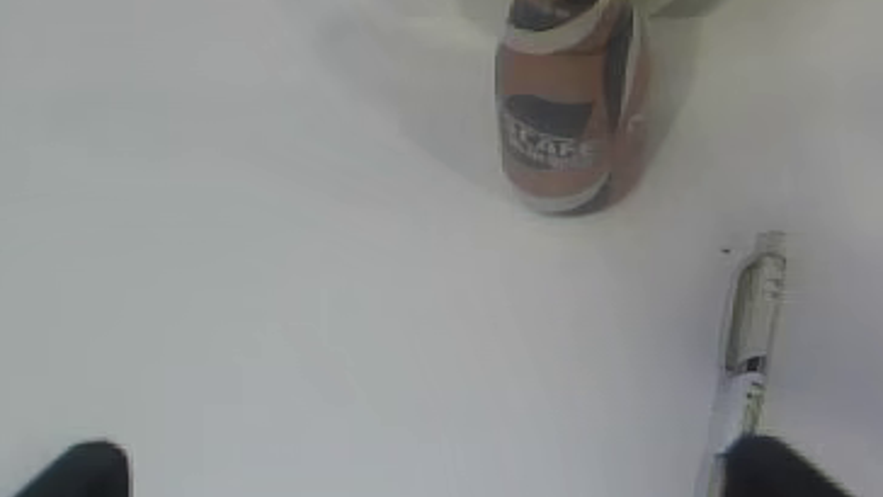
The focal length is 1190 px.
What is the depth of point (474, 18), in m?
0.536
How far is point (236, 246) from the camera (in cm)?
49.7
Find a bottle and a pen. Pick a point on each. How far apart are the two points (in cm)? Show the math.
Bottle: at (573, 66), depth ≈ 39.7 cm
Pen: at (762, 280), depth ≈ 45.4 cm
Difference in the image plane ≈ 10.9 cm
Depth difference = 45.4 - 39.7 = 5.7 cm
Straight-line distance = √(difference in the image plane² + depth difference²) = √(10.9² + 5.7²) = 12.3 cm
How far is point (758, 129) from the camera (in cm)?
49.3
